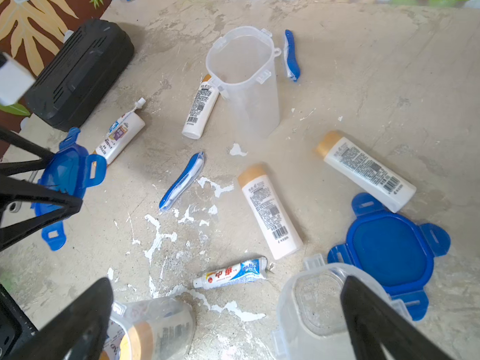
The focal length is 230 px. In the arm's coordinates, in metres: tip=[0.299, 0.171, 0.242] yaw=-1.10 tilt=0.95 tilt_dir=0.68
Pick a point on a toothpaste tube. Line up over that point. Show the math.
Toothpaste tube: pixel (248, 271)
Spot straight below the gripper: (277, 283)
Gap right in the picture ≈ -0.035 m
Gap up in the picture ≈ 0.012 m
Picture right, in the arm's axes = (cos(yaw), sin(yaw)) = (cos(-1.10), sin(-1.10)) = (0.454, -0.891)
Picture up, in the arm's axes = (-sin(yaw), cos(yaw)) = (0.891, 0.454)
Move = gap right × picture right + gap up × picture up = -0.035 × (0.454, -0.891) + 0.012 × (0.891, 0.454) = (-0.005, 0.037) m
New position = tip + move = (0.299, 0.171) + (-0.005, 0.037) = (0.294, 0.208) m
Length of the move = √((-0.005)² + 0.037²) = 0.037 m
Lined up to begin with (within 0.02 m)? 0.037 ≥ 0.02, so no
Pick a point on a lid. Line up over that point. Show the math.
Lid: pixel (391, 247)
Spot straight below the gripper: (277, 283)
Gap right in the picture ≈ 0.134 m
Gap up in the picture ≈ 0.036 m
Picture right, in the arm's axes = (cos(yaw), sin(yaw)) = (cos(-1.10), sin(-1.10)) = (0.454, -0.891)
Picture up, in the arm's axes = (-sin(yaw), cos(yaw)) = (0.891, 0.454)
Move = gap right × picture right + gap up × picture up = 0.134 × (0.454, -0.891) + 0.036 × (0.891, 0.454) = (0.093, -0.103) m
New position = tip + move = (0.299, 0.171) + (0.093, -0.103) = (0.392, 0.068) m
Length of the move = √(0.093² + (-0.103)²) = 0.139 m
Lined up to begin with (within 0.02 m)? 0.139 ≥ 0.02, so no
